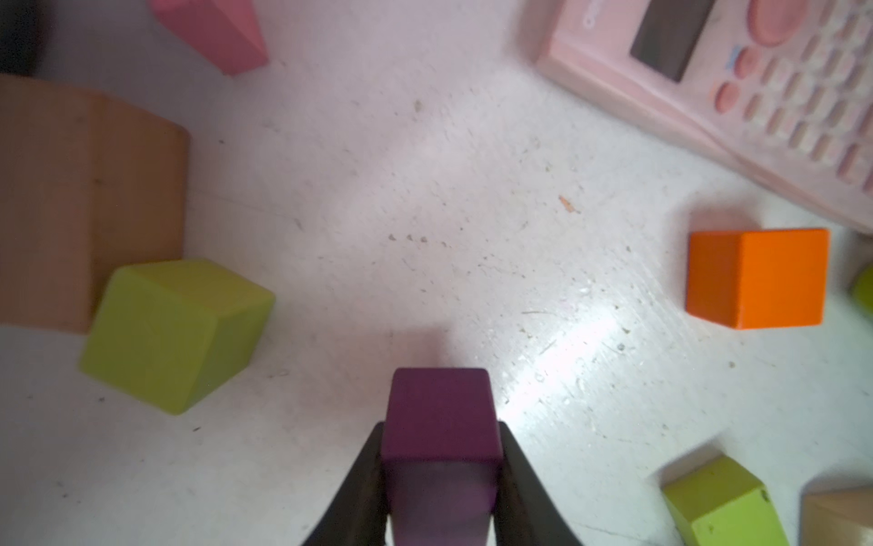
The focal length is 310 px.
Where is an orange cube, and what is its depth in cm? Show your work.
Position in the image: (755, 279)
Endpoints: (756, 231), (759, 329)
Apparent span = sqrt((759 - 756)^2 + (329 - 231)^2) = 98 px
True span ≈ 2.9 cm
Distance = focal length * true span / apparent span = 310 * 2.9 / 98 = 9.2 cm
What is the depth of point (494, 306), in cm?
11.0
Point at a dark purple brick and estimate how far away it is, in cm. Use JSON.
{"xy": [439, 407], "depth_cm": 8.2}
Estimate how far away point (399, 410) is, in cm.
8.1
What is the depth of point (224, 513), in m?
0.117
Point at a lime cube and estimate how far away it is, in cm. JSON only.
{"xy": [175, 331], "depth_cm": 7.9}
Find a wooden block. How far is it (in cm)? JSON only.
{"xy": [84, 199], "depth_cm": 7.5}
